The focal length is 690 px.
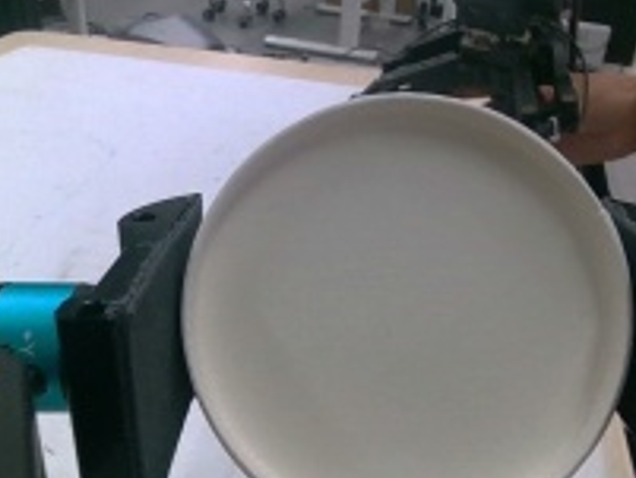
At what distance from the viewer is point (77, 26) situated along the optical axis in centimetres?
276.5

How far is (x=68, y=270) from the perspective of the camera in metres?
0.36

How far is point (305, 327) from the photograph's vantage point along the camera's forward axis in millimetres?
81

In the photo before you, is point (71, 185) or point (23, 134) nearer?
point (71, 185)

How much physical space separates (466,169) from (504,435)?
0.03 meters

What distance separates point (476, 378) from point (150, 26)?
7.188ft

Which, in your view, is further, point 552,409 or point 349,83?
point 349,83

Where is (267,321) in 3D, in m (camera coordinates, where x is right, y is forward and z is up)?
(-0.006, 0.081, -0.010)

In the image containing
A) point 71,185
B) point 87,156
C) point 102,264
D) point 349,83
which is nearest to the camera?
point 102,264

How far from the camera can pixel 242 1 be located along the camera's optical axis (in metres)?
3.32

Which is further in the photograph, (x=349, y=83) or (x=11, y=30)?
(x=11, y=30)

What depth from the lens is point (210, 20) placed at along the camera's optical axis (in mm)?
3148

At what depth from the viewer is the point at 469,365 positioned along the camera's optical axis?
0.08 meters

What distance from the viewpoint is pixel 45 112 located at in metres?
0.54

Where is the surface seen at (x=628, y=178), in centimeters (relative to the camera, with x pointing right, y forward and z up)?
(93.2, 203.7, 18.0)

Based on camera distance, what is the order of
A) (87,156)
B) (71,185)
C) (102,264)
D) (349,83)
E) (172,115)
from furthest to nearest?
(349,83) > (172,115) > (87,156) > (71,185) > (102,264)

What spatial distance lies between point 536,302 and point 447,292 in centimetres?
1.0

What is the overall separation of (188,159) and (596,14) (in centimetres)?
270.7

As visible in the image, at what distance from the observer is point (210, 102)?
0.58 m

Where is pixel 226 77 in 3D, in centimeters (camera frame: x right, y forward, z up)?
(-8.5, 64.0, 15.0)

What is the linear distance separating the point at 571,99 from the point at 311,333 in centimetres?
32.0

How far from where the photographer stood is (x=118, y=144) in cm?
49.9
